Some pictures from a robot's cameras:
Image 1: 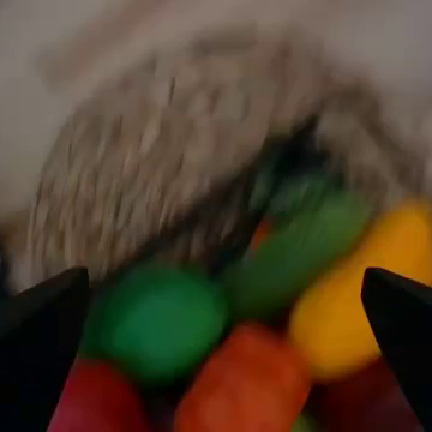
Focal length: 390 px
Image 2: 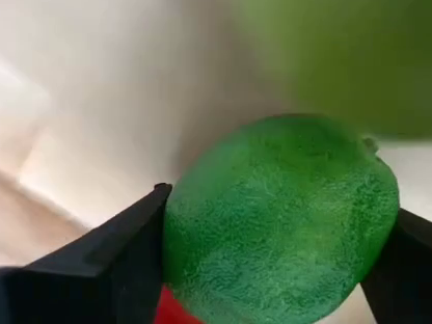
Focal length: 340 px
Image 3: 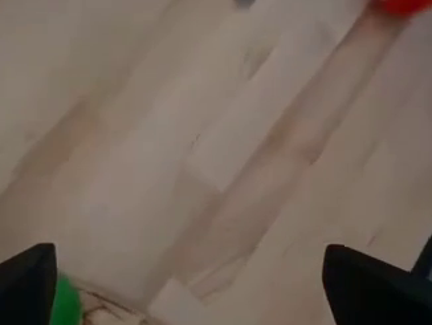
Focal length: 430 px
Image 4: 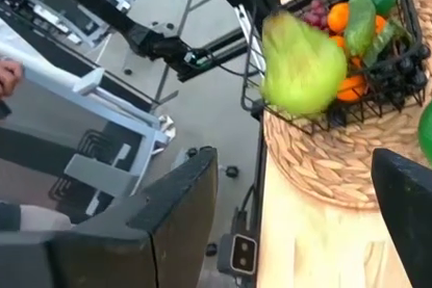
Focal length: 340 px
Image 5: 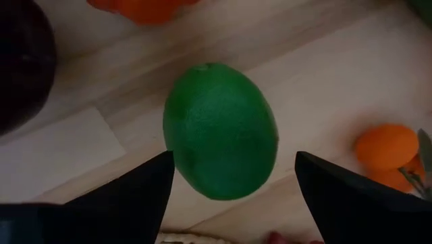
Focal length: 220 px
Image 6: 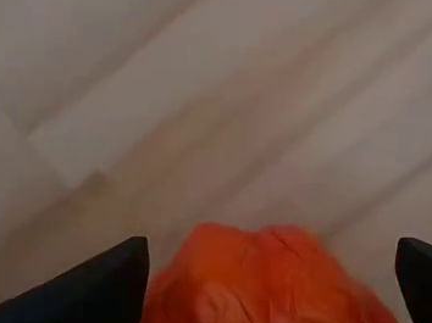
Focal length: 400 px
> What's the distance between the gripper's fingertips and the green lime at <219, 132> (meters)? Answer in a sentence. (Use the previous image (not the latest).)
I'd put it at 0.017 m.
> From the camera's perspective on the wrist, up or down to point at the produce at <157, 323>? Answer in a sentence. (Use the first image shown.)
It's down.
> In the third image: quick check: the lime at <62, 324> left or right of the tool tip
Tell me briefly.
Going by the photo, left.
